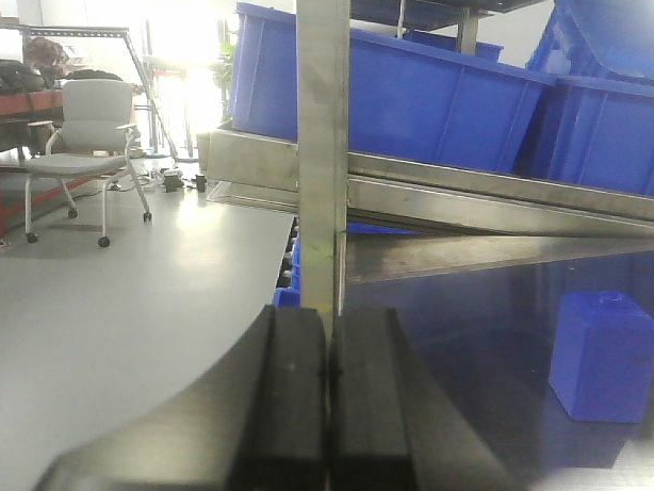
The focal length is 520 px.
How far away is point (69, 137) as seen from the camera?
2742mm

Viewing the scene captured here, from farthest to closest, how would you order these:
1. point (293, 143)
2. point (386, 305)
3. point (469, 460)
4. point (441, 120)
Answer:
point (441, 120) > point (293, 143) > point (386, 305) > point (469, 460)

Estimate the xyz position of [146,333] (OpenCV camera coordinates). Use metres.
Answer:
(-0.608, 0.298, 1.775)

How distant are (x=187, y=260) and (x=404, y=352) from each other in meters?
2.381

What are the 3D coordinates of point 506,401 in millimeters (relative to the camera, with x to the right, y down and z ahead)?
(121, 104, 364)

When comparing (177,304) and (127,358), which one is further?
(177,304)

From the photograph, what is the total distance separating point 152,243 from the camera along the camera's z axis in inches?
102.62

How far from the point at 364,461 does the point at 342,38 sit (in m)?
0.585

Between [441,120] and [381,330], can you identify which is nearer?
[381,330]

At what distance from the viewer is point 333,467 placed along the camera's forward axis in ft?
0.249

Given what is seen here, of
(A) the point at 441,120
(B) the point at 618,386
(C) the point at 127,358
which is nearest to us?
(B) the point at 618,386

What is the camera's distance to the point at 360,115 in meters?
0.762

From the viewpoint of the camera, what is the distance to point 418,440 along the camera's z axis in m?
0.073

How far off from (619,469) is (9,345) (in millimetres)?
1840

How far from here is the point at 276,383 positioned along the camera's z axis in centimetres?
8.8

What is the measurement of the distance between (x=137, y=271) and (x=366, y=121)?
1773 millimetres

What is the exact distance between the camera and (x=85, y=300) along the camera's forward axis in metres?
2.000

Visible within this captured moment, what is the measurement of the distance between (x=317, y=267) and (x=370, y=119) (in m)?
0.239

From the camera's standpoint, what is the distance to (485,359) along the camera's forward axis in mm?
413

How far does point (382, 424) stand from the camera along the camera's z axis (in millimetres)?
77

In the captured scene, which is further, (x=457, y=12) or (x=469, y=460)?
(x=457, y=12)

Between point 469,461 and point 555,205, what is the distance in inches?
29.07

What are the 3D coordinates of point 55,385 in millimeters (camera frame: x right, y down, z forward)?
(-767, 394, 1496)
